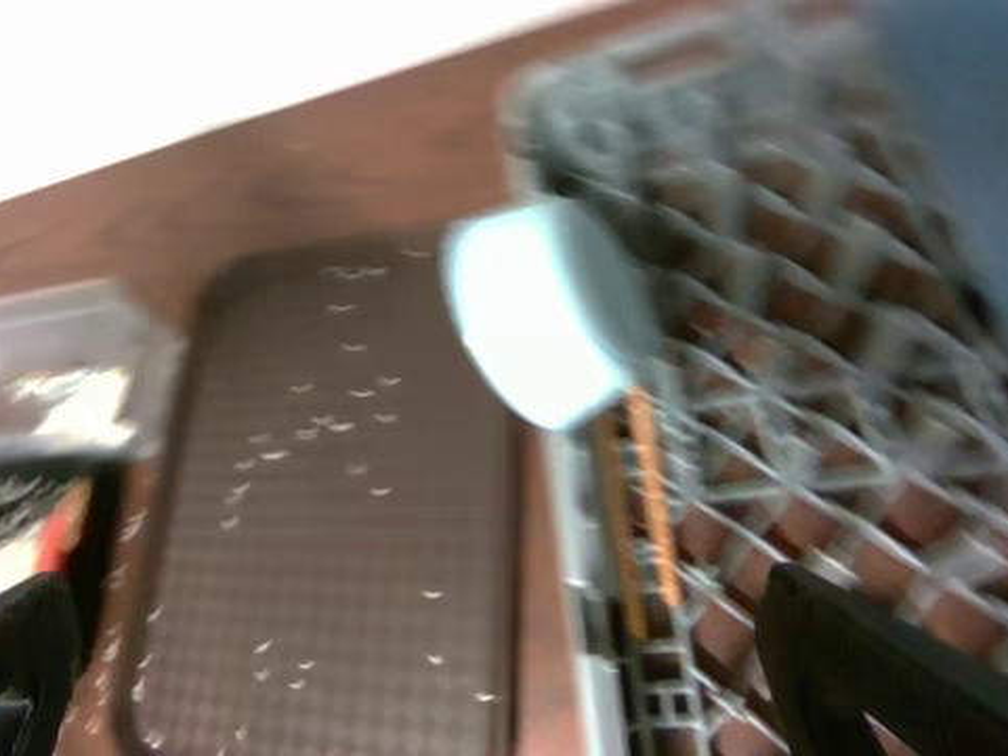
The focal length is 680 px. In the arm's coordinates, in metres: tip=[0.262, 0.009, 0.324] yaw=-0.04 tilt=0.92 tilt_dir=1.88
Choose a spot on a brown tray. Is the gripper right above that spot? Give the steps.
Brown tray: pixel (322, 641)
Where the gripper would land: (660, 660)
Offset right in the image ~ -0.216 m
Offset up in the image ~ 0.011 m
Image right, in the arm's axes = (cos(yaw), sin(yaw)) = (cos(-0.04), sin(-0.04)) = (0.999, -0.040)
Image up, in the arm's axes = (-sin(yaw), cos(yaw)) = (0.040, 0.999)
Move = offset right * image right + offset up * image up = -0.216 * (0.999, -0.040) + 0.011 * (0.040, 0.999) = (-0.215, 0.020) m
New position = tip + move = (0.262, 0.009) + (-0.215, 0.020) = (0.047, 0.029) m
Length of the move = sqrt((-0.215)**2 + 0.020**2) = 0.216 m
Lined up (within 0.02 m)? 0.216 >= 0.02, so no
